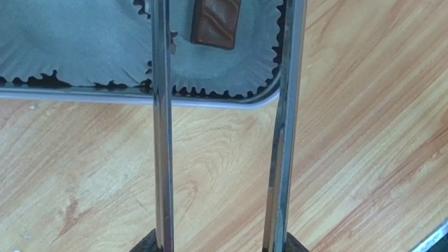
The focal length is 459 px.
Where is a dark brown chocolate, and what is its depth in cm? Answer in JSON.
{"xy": [219, 5], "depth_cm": 20.4}
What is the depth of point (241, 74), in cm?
20.8
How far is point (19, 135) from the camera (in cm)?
22.5
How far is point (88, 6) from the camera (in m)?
0.185
